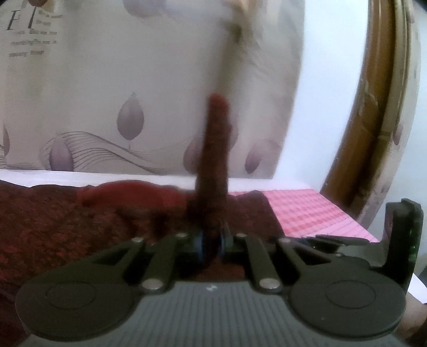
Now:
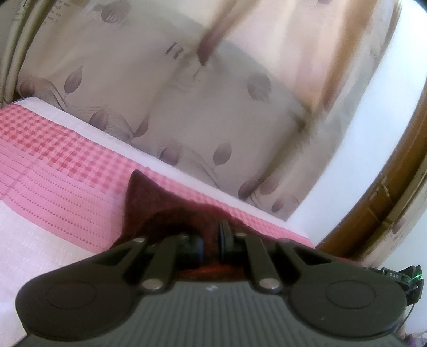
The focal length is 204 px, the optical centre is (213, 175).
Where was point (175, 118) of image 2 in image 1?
[42, 100]
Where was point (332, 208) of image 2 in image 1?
[324, 139]
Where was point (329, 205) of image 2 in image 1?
[318, 136]
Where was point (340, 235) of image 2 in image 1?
[342, 167]
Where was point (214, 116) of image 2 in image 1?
[94, 68]
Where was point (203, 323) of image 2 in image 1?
on the gripper
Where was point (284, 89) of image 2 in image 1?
out of view
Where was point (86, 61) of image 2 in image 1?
out of view
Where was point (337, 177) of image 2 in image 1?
[315, 95]
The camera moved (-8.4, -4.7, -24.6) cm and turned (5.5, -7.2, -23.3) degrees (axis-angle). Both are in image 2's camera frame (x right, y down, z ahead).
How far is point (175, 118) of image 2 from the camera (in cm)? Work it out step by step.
In image 1: (42, 100)
Lens distortion: too large to triangulate
Depth ≈ 51.5 cm
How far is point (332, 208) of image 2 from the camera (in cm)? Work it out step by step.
In image 1: (324, 139)
Lens distortion: too large to triangulate
Depth ≈ 83.9 cm
